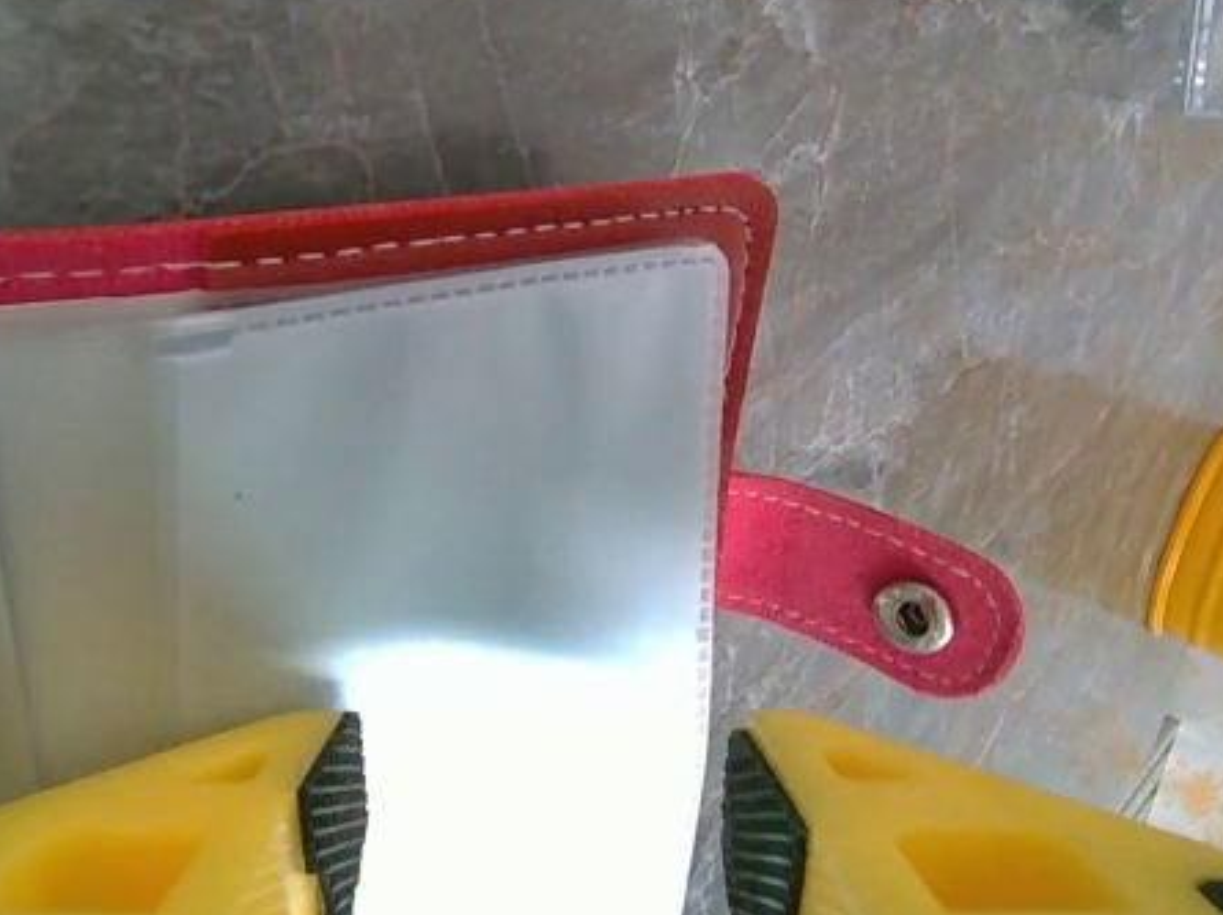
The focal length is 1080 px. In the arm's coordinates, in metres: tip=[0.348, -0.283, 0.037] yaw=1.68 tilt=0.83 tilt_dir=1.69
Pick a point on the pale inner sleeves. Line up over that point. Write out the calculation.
Pale inner sleeves: at (432, 468)
Going straight down, the gripper lands at: (473, 713)
Error right in the image ≈ -0.001 m
Error up in the image ≈ 0.025 m
Image right, in the arm's axes = (cos(yaw), sin(yaw)) = (cos(1.68), sin(1.68)) = (-0.109, 0.994)
Image up, in the arm's axes = (-sin(yaw), cos(yaw)) = (-0.994, -0.109)
Move = error right · image right + error up · image up = -0.001 · (-0.109, 0.994) + 0.025 · (-0.994, -0.109) = (-0.025, -0.004) m
Goal = tip + move = (0.348, -0.283) + (-0.025, -0.004) = (0.323, -0.287) m
Distance to move = √((-0.025)² + (-0.004)²) = 0.025 m
Lined up to begin with (within 0.02 m)? 0.025 ≥ 0.02, so no
